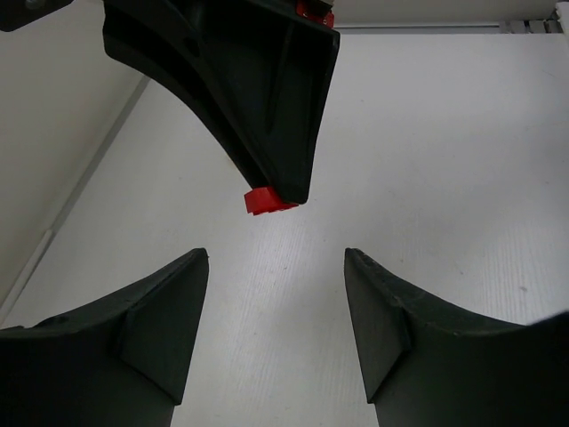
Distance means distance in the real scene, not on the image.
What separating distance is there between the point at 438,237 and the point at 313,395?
0.221m

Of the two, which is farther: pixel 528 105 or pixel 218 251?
pixel 528 105

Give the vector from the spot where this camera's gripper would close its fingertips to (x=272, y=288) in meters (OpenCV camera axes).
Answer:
(-0.011, 0.063, 0.245)

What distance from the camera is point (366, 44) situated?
609mm

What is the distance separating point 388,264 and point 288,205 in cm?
26.1

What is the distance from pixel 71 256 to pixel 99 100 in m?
0.279

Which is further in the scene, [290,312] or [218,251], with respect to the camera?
[218,251]

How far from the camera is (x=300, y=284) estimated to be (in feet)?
1.289

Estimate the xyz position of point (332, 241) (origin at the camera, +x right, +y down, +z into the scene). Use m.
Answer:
(0.054, 0.027, 0.416)

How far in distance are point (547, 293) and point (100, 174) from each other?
0.599 meters

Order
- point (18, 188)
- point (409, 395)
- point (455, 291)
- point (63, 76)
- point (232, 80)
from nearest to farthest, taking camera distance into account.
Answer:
point (409, 395), point (232, 80), point (455, 291), point (18, 188), point (63, 76)

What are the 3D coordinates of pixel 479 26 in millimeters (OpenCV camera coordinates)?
(344, -343, 614)

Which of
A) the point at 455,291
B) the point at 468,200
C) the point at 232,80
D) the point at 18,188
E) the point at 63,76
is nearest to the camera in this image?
the point at 232,80

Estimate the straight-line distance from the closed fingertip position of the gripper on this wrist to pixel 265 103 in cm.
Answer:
6.8

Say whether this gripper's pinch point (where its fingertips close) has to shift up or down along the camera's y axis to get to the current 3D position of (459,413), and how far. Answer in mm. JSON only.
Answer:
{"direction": "down", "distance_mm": 17}

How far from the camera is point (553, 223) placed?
38.9 centimetres

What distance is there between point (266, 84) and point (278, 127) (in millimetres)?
20

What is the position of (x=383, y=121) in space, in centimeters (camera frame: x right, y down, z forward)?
(14.1, -14.1, 50.6)

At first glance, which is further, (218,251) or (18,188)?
(18,188)

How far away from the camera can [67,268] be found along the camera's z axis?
0.448 m

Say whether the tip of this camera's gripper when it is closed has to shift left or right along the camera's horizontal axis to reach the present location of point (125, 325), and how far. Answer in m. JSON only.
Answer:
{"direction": "left", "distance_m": 0.031}

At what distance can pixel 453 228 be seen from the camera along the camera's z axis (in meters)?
0.403

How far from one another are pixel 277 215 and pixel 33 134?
14.16 inches

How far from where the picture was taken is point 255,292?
395 millimetres

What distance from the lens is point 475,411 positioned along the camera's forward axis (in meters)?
0.054

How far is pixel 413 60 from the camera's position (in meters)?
0.570

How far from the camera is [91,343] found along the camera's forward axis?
65mm
